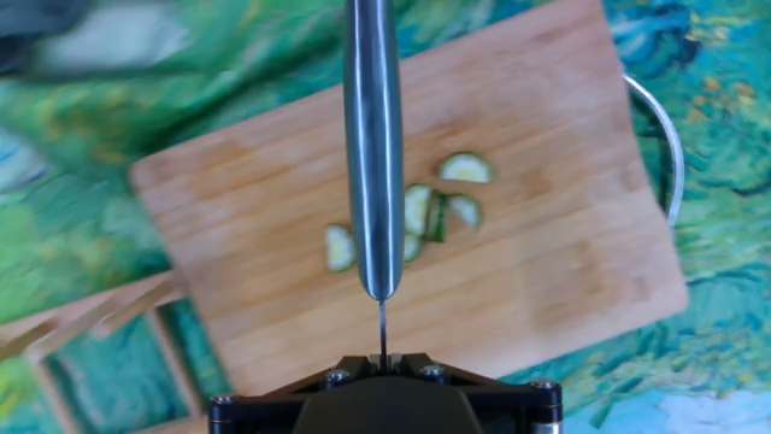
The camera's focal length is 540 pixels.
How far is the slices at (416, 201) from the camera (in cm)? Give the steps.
Actual span ≈ 3.4 cm
Opposite edges: (411, 233), (419, 184)
Span in the image = √((419 − 411)² + (233 − 184)²) = 50 px
Depth = focal length × actual span / span in the image = 540 × 3.4 / 50 = 36.7 cm
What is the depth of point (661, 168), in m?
0.397
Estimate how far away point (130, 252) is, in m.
0.395
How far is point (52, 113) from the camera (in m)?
0.343
